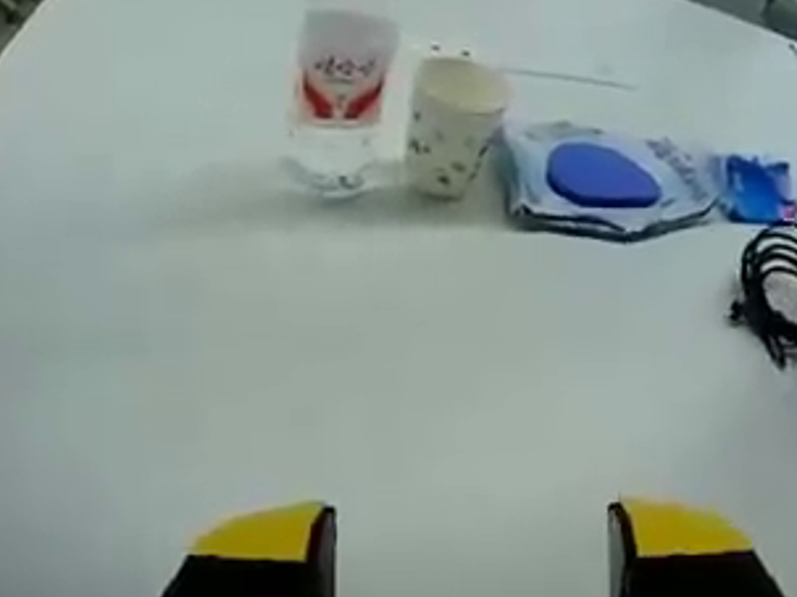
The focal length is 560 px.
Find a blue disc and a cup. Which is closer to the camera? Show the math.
Blue disc: at (595, 177), depth ~ 44.2 cm
Cup: at (461, 98), depth ~ 33.7 cm
Comparison: 33.7 < 44.2
Closer to the camera: cup
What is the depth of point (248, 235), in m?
0.315
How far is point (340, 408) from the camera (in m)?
0.256
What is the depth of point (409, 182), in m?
0.390
